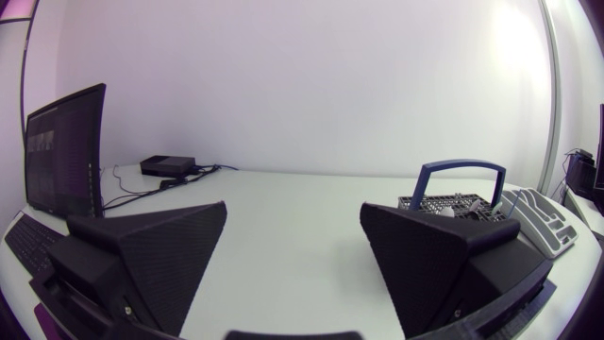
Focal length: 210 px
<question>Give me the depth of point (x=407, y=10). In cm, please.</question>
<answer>59.8 centimetres.</answer>
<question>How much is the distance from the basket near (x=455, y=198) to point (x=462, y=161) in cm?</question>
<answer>12.4 centimetres.</answer>
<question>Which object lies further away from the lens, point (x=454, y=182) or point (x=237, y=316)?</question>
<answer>Point (x=454, y=182).</answer>
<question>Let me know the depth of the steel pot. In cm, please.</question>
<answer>Not in the image.</answer>
